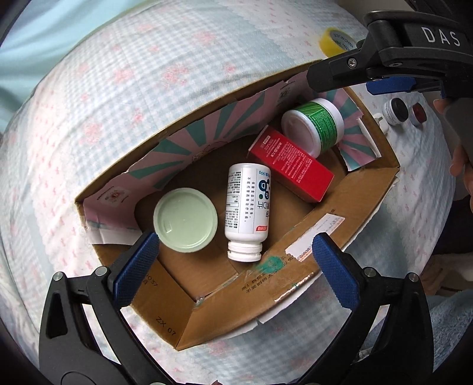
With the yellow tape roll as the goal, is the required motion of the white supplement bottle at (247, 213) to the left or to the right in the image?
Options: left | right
right

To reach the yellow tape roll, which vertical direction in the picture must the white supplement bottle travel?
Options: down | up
up

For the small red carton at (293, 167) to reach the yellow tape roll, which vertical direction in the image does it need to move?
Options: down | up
up

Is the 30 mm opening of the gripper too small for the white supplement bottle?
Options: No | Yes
Yes

